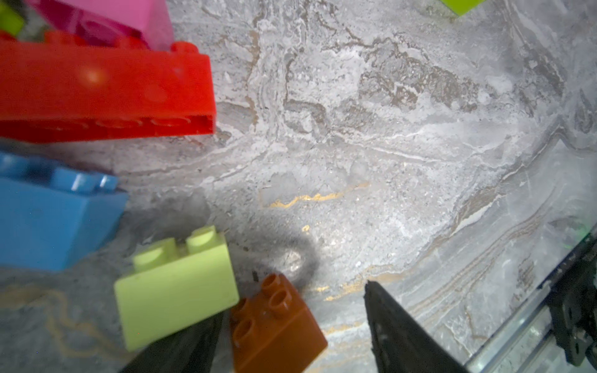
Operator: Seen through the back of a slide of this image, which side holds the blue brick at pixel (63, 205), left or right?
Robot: right
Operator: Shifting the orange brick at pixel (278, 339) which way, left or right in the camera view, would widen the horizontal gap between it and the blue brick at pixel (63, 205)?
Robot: right
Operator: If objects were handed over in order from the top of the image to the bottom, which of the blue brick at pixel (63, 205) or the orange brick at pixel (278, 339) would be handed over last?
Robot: the orange brick
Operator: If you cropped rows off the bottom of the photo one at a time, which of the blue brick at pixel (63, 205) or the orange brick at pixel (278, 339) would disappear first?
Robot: the orange brick
